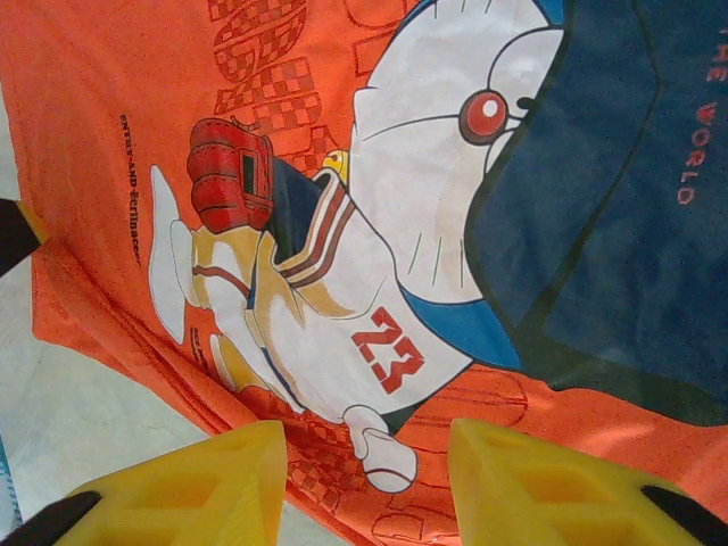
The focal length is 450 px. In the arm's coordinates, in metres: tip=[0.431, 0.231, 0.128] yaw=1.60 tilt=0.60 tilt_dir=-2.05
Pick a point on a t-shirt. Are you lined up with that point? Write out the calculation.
T-shirt: at (91, 114)
Going straight down, the gripper lands at: (500, 316)
Gap right in the image ~ -0.286 m
Gap up in the image ~ 0.109 m
Image right, in the arm's axes = (cos(yaw), sin(yaw)) = (cos(1.60), sin(1.60)) = (-0.029, 1.000)
Image up, in the arm's axes = (-sin(yaw), cos(yaw)) = (-1.000, -0.029)
Move = gap right * image right + gap up * image up = -0.286 * (-0.029, 1.000) + 0.109 * (-1.000, -0.029) = (-0.101, -0.289) m
New position = tip + move = (0.431, 0.231) + (-0.101, -0.289) = (0.330, -0.058) m
Distance to move = sqrt((-0.101)**2 + (-0.289)**2) = 0.306 m
Lined up (within 0.02 m)? 0.306 >= 0.02, so no
